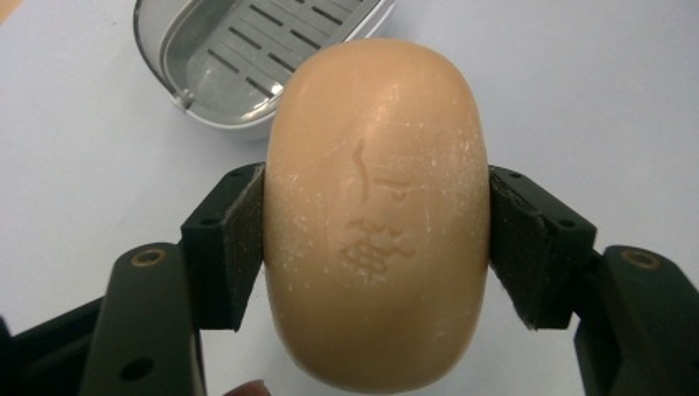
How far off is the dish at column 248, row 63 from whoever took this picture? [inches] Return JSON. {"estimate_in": 6.9}
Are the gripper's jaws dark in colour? Yes, the gripper's jaws are dark.
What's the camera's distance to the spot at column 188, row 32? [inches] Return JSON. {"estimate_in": 7.1}
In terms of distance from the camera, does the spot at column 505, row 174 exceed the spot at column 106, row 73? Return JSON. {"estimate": false}
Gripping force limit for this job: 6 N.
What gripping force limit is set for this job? 6 N
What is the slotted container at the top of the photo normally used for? Holding and draining soap
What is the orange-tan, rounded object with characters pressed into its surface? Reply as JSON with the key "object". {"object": "bar of soap"}
